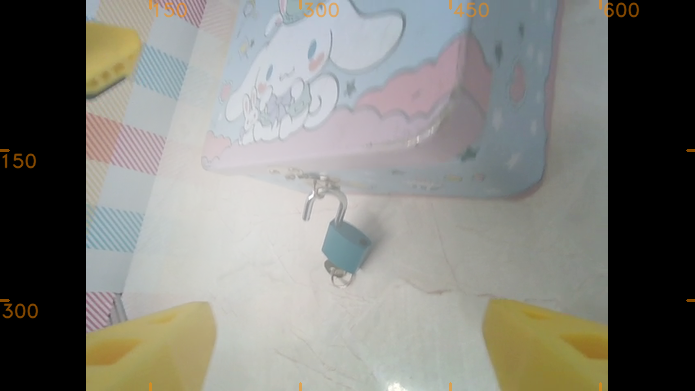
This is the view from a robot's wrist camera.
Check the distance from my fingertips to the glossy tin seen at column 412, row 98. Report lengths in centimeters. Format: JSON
{"estimate_cm": 6.4}
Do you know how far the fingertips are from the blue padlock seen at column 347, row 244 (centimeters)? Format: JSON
{"estimate_cm": 7.5}
